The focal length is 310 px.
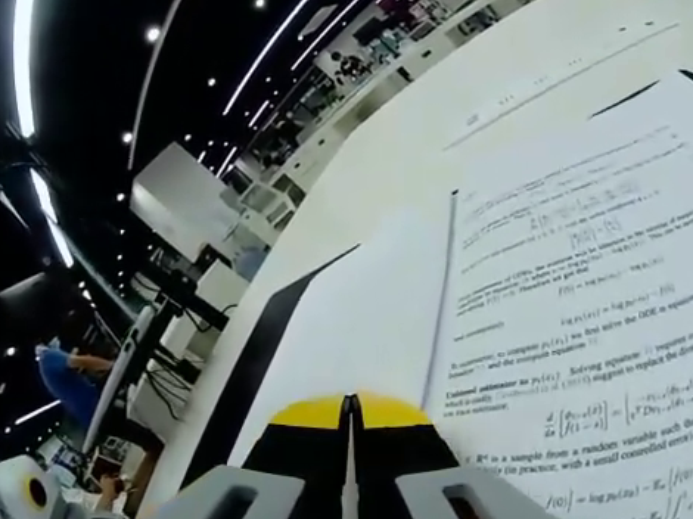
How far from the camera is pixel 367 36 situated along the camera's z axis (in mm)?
4415

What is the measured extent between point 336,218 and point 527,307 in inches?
12.69

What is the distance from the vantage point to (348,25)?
177.36 inches

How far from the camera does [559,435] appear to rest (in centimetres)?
6.2

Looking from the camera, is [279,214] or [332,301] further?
[279,214]

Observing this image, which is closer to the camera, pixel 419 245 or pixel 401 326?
pixel 401 326

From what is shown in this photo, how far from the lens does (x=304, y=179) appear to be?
271.0cm

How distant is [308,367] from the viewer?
207 mm

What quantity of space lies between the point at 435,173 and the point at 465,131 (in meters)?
0.061

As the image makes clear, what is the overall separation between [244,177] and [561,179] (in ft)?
18.119

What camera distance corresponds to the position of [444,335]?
0.129 meters

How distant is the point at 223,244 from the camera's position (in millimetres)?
4009

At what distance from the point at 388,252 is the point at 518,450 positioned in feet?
0.552

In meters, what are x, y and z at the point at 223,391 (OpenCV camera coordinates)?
(-0.143, 0.153, 0.320)

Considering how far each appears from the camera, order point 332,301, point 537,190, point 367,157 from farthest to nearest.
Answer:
1. point 367,157
2. point 332,301
3. point 537,190

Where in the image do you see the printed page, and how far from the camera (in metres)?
(599, 313), 0.075 metres

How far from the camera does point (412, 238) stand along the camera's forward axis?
0.211 m

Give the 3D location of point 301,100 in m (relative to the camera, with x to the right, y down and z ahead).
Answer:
(-0.780, -2.765, 4.902)
